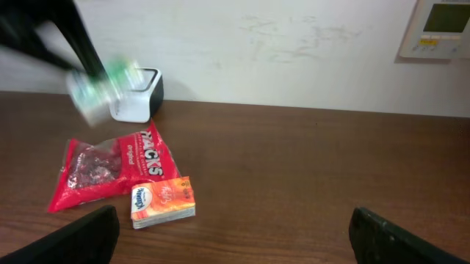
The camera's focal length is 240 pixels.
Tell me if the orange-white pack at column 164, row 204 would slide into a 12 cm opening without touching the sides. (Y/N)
Y
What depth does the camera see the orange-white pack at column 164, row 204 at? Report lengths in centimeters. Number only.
28.6
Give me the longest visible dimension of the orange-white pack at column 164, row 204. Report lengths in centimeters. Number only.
7.3
